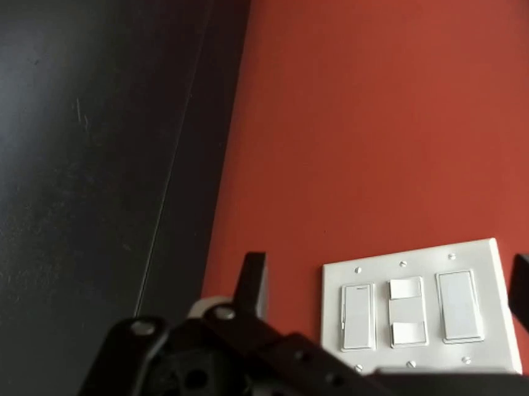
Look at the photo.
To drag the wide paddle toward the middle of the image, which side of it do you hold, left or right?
left
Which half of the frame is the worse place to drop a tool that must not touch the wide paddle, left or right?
right
